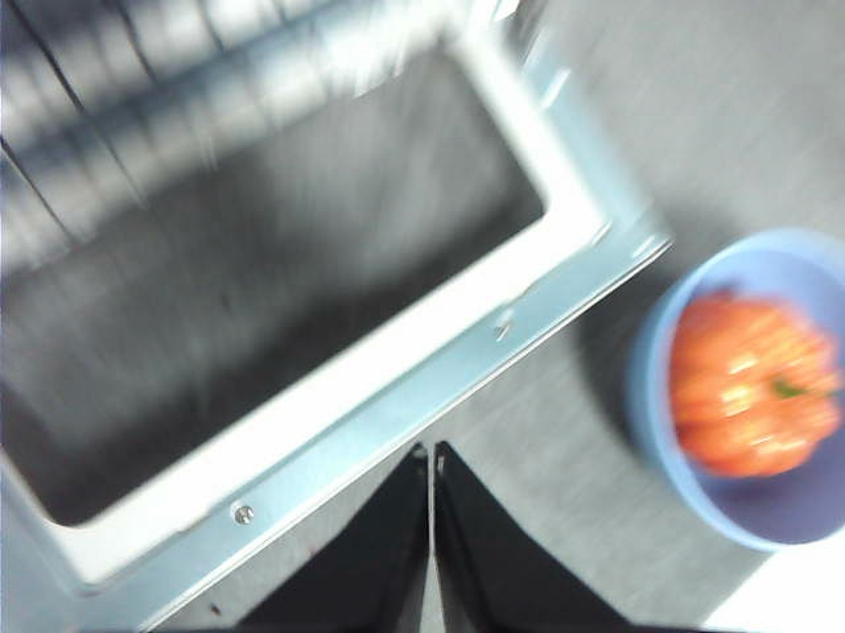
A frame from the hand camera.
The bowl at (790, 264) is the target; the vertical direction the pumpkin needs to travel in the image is up.
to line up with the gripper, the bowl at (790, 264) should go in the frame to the left.
